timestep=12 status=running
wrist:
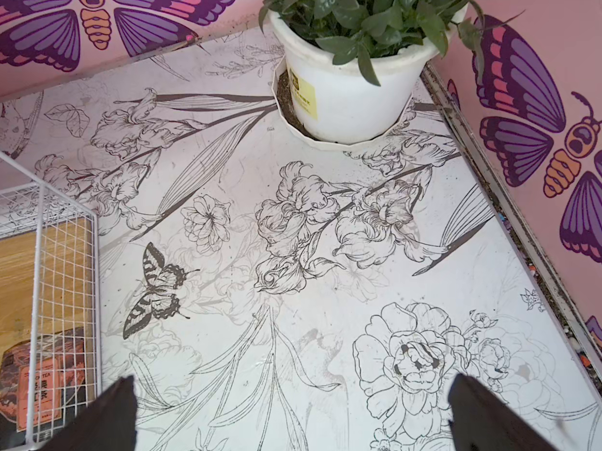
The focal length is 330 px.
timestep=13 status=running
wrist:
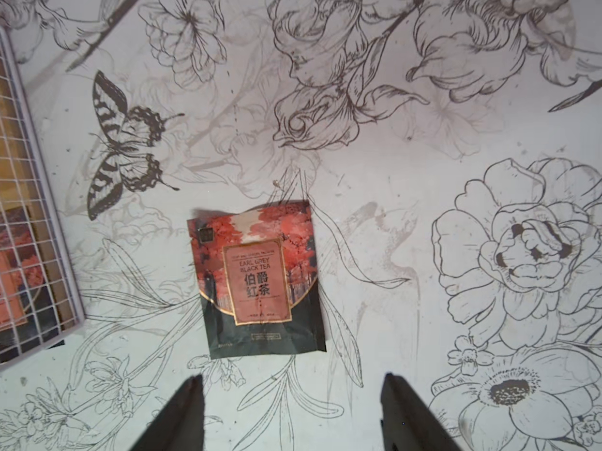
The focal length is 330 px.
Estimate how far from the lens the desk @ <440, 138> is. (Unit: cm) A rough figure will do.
20
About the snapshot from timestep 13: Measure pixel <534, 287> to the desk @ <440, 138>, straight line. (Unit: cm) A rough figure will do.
10
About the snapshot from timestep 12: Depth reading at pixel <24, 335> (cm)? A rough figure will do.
31
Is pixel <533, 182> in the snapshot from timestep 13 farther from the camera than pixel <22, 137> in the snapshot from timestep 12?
no
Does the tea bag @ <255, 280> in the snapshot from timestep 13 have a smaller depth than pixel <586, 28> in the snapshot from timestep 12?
yes
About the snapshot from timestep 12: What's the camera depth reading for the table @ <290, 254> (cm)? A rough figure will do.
34
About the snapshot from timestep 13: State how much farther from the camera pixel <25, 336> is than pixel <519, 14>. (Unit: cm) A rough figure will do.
3
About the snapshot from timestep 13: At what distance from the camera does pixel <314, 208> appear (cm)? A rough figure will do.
21
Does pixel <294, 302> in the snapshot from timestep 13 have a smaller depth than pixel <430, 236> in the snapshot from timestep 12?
yes
